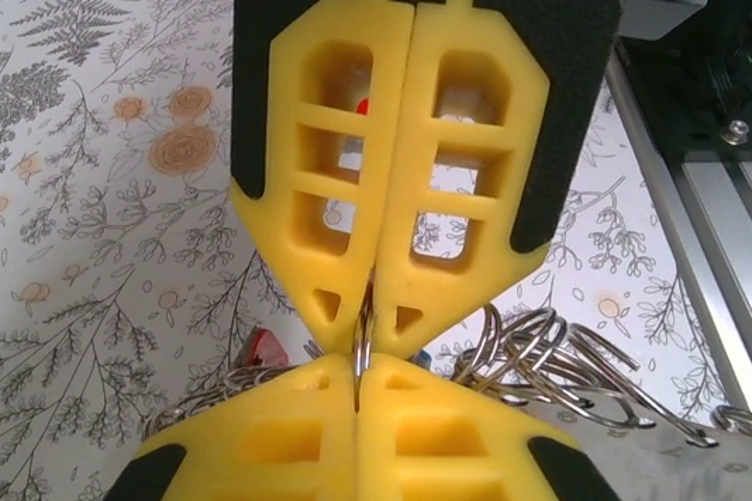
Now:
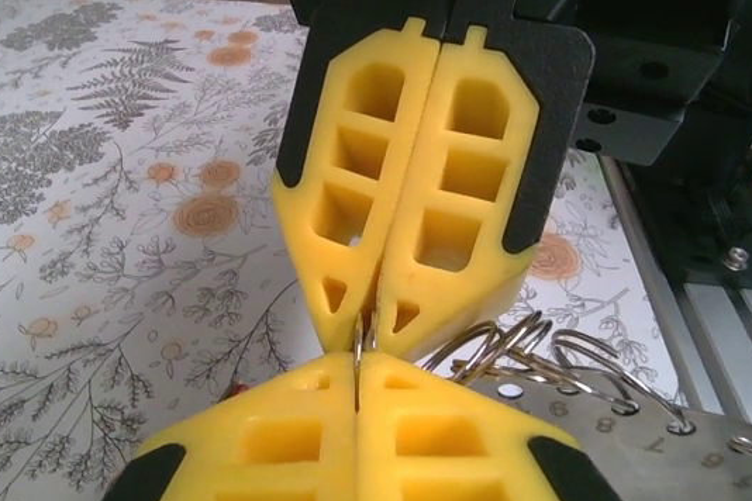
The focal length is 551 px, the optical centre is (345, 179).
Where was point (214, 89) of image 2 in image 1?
[171, 4]
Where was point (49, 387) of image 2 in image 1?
[54, 351]
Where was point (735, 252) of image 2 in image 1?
[735, 125]
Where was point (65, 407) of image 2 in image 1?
[73, 369]
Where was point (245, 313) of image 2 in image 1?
[237, 250]
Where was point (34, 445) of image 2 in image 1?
[50, 410]
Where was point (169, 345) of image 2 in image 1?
[165, 294]
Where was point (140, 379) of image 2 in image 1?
[141, 332]
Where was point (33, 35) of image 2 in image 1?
out of view
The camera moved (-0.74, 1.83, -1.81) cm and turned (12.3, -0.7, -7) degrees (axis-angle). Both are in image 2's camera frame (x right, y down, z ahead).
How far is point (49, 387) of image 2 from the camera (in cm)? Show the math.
Match in image 1: (54, 351)
Lens distortion: small
Corrected for the turn = (54, 351) rotated by (-12.3, 0.7, 7) degrees = (9, 449)
Shift in y = 449 - 387 = 62 px
Pixels from centre = 449 - 179 = 270 px
Depth = (focal length * move down - pixels from centre * move ahead) / shift = (551 * 1.83 - 270 * (-1.81)) / 62 = (1008.33 - (-488.7)) / 62 = 1497.03 / 62 = 24.1 cm
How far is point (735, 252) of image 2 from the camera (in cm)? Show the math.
Match in image 1: (735, 125)
Lens distortion: small
Corrected for the turn = (735, 125) rotated by (-12.3, 0.7, 7) degrees = (746, 293)
Shift in y = 293 - 252 = 41 px
Pixels from centre = 293 - 179 = 114 px
Depth = (focal length * move down - pixels from centre * move ahead) / shift = (551 * 1.83 - 114 * (-1.81)) / 41 = (1008.33 - (-206.34)) / 41 = 1214.67 / 41 = 29.6 cm
